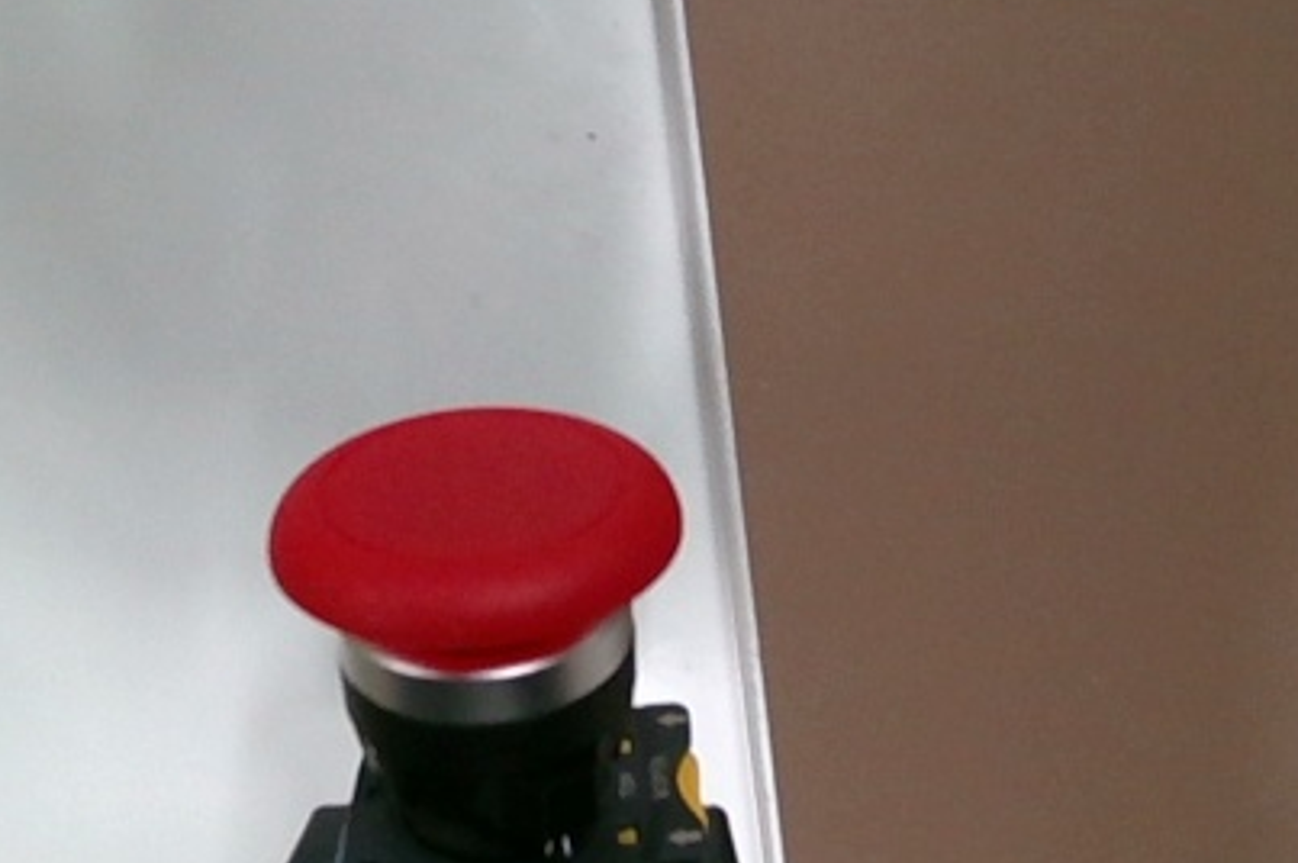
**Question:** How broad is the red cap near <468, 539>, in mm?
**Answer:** 38 millimeters.

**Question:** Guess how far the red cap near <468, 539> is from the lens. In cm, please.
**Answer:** 11.3 centimeters.

